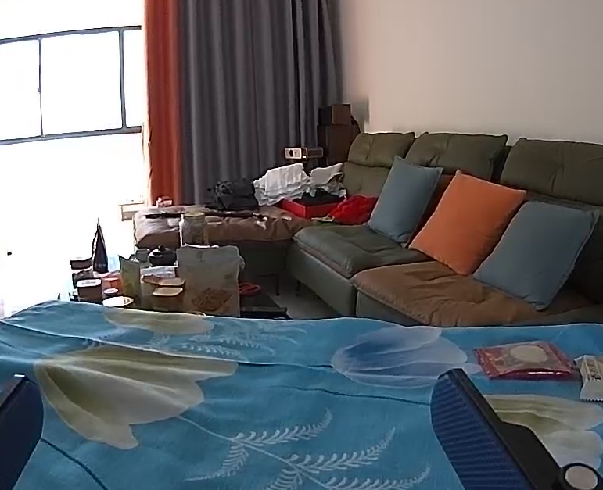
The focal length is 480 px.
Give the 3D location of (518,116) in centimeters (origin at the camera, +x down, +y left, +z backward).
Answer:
(-56.5, -98.7, -195.2)

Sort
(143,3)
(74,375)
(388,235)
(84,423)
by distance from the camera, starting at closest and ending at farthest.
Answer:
(84,423) < (74,375) < (388,235) < (143,3)

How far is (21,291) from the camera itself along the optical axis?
103.32 inches

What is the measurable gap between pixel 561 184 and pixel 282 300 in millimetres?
1437

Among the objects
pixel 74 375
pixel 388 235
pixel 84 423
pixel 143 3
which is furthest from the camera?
pixel 143 3

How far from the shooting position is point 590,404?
293 millimetres

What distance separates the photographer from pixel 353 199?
8.655ft

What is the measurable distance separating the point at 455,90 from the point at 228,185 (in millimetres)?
1610

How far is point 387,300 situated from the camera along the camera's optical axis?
1.515 metres

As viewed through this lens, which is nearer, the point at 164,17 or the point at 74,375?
the point at 74,375

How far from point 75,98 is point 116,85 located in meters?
0.349

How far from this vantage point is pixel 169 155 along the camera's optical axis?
3496 mm

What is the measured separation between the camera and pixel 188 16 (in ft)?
10.861

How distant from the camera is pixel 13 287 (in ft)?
8.834

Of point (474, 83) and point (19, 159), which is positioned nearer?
point (474, 83)

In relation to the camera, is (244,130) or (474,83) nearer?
(474,83)

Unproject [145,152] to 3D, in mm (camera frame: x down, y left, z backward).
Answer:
(-709, 1180, -3479)

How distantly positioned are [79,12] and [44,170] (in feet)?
4.399

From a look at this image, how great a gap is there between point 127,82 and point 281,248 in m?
2.105

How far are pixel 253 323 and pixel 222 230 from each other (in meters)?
1.827

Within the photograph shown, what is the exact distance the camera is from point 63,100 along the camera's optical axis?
11.049 feet

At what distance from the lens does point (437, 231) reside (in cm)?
189.3

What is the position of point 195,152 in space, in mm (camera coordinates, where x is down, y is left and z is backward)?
(-711, 800, -3549)
